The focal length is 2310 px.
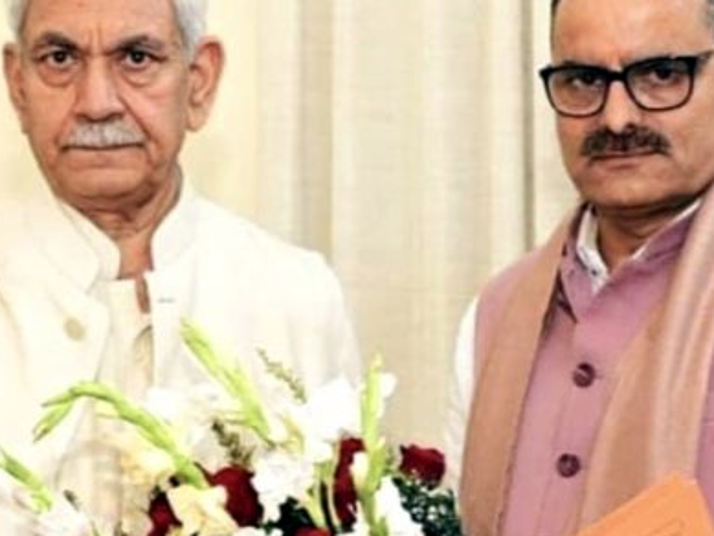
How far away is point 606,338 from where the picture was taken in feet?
5.89

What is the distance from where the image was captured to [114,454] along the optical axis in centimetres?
188

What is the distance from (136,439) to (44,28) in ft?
1.12

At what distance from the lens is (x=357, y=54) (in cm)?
188

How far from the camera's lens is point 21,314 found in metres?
1.91

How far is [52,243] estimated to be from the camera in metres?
1.90

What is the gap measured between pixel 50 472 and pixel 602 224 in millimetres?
492

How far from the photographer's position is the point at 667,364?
175cm

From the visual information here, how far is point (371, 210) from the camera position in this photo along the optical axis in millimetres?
1881

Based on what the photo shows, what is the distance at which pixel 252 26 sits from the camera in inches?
74.4

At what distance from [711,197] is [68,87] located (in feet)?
1.73

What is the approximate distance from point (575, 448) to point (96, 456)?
392 millimetres

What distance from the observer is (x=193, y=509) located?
1794 millimetres

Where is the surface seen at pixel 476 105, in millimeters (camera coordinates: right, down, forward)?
(96, -131, 1865)

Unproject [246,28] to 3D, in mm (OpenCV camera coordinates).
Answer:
(-90, -196, 1888)

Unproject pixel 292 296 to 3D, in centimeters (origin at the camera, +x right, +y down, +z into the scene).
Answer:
(-5, 2, 190)

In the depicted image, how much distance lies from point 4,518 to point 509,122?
1.71ft

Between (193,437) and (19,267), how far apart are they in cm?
21
